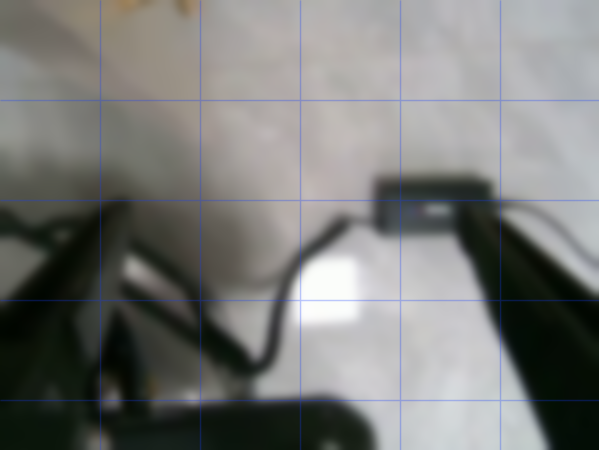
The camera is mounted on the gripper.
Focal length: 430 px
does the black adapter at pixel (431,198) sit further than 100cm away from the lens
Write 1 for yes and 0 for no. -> 0
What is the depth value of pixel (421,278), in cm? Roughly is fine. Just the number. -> 86
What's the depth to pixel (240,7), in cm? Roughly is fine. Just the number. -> 74
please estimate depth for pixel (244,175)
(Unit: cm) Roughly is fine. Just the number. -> 79
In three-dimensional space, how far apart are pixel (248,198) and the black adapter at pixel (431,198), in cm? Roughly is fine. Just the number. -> 33
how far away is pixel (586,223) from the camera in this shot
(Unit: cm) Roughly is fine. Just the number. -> 89
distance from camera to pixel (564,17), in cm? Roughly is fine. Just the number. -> 82
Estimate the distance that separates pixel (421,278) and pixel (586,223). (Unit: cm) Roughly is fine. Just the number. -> 35
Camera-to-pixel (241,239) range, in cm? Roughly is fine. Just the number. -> 81
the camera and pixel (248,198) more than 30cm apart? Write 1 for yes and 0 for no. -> 1
